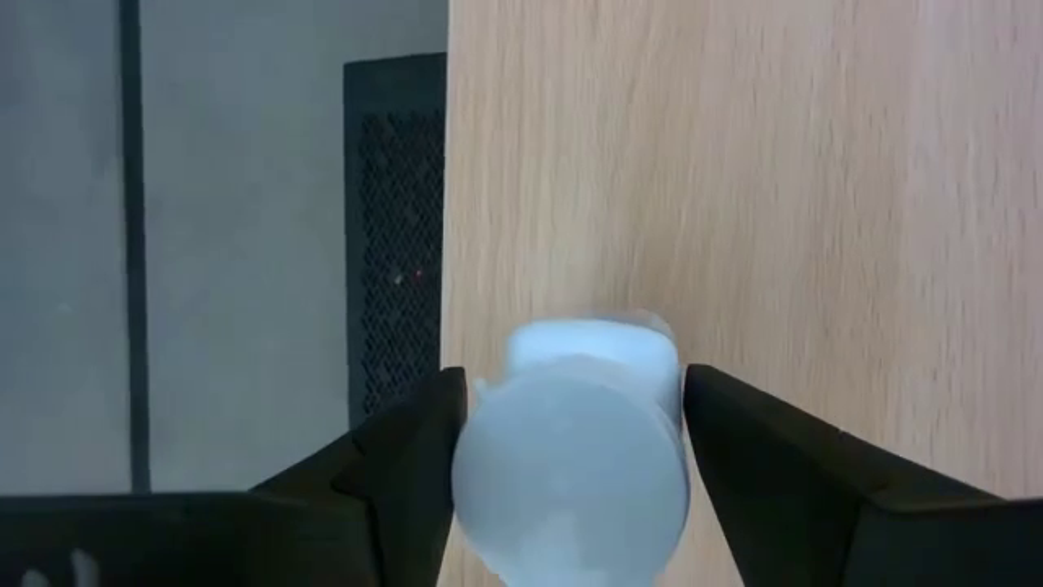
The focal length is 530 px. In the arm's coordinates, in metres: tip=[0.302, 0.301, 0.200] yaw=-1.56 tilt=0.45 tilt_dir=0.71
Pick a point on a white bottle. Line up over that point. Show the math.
White bottle: at (571, 449)
Spot straight below the gripper: (575, 391)
Offset right in the image ≈ 0.005 m
Offset up in the image ≈ -0.004 m
Image right, in the arm's axes = (cos(yaw), sin(yaw)) = (cos(-1.56), sin(-1.56)) = (0.011, -1.000)
Image up, in the arm's axes = (-sin(yaw), cos(yaw)) = (1.000, 0.011)
Move = offset right × image right + offset up × image up = 0.005 × (0.011, -1.000) + (-0.004) × (1.000, 0.011) = (-0.004, -0.005) m
Goal = tip + move = (0.302, 0.301) + (-0.004, -0.005) = (0.298, 0.296) m
Distance to move = √((-0.004)² + (-0.005)²) = 0.006 m
Lined up before the move (within 0.02 m)? 0.006 < 0.02, so yes
